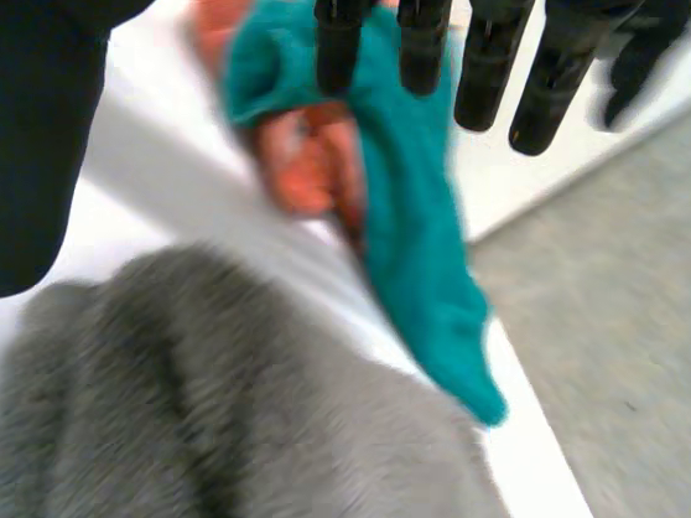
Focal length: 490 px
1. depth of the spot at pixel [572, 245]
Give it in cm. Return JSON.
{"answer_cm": 76}
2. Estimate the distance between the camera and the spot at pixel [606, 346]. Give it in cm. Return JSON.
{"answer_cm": 66}
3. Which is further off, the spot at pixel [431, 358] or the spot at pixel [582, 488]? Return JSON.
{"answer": "spot at pixel [582, 488]"}
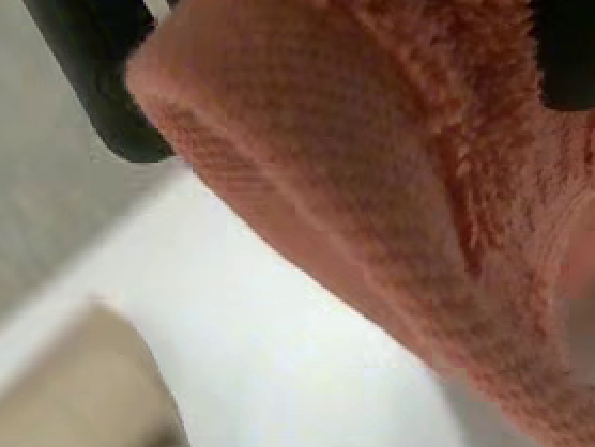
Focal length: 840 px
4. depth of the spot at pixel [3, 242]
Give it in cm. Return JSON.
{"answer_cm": 72}
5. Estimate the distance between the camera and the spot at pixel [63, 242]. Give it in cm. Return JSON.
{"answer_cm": 73}
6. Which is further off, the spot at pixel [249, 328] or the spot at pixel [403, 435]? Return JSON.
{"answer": "spot at pixel [249, 328]"}
